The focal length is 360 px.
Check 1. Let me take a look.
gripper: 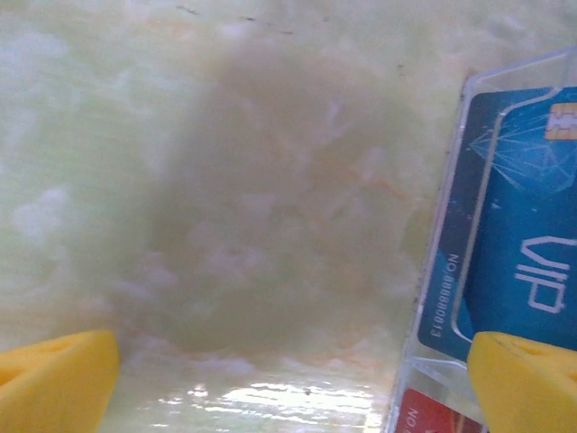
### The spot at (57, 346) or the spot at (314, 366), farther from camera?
The spot at (314, 366) is further.

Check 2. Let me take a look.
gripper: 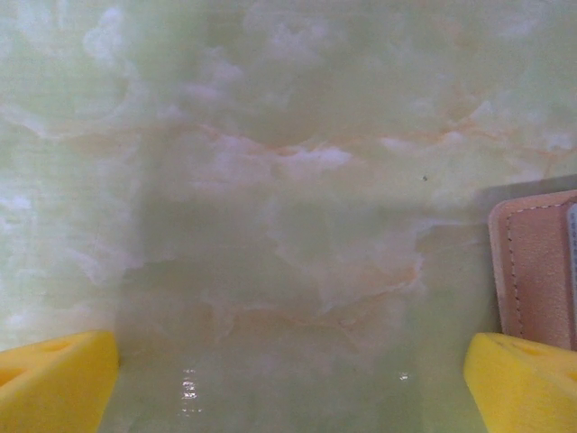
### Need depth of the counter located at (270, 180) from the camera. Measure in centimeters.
9.3 centimetres, roughly.

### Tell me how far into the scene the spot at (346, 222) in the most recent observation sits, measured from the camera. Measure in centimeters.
It's roughly 9.2 centimetres from the lens.

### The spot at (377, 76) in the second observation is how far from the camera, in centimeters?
Somewhere near 9.1 centimetres.

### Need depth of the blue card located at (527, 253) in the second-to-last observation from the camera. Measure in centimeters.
9.4 centimetres, roughly.

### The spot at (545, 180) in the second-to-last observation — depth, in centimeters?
The spot at (545, 180) in the second-to-last observation sits about 9.5 centimetres away.

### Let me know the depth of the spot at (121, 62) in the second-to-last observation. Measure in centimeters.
About 9.3 centimetres from the camera.

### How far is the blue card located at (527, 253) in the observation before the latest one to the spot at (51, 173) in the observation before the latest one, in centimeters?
About 12.7 centimetres, straight-line.

